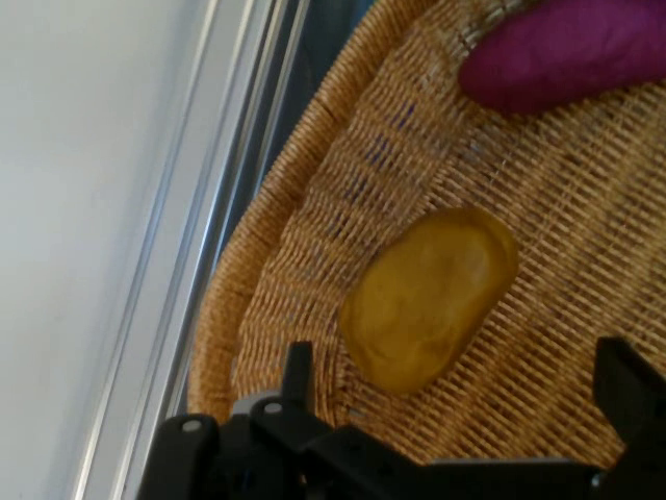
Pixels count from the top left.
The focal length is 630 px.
Do you think the spot at pixel [467, 154] or the purple sweet potato at [573, 52] is closer to the camera? Answer in a sentence.
Between the spot at pixel [467, 154] and the purple sweet potato at [573, 52], the lens is nearest to the purple sweet potato at [573, 52].

How far does the camera sit from the spot at pixel [3, 83]? Answer in a sentence.
By my estimate, the spot at pixel [3, 83] is 346 mm from the camera.

From where the camera sits, does the spot at pixel [98, 85] lie nearer than the spot at pixel [403, 327]? Answer yes or no.
no

which one is more distant the spot at pixel [425, 298] or the spot at pixel [450, 183]
Answer in a sentence.
Between the spot at pixel [425, 298] and the spot at pixel [450, 183], the greater distance from the camera belongs to the spot at pixel [450, 183].

Quick one: depth of the basket at [311, 207]? Answer in a sentence.
The camera is separated from the basket at [311, 207] by 310 mm.

Tell me the distance from the camera to the spot at pixel [524, 309]. Answer in a sentence.
Along the camera's viewing axis, the spot at pixel [524, 309] is 304 mm out.

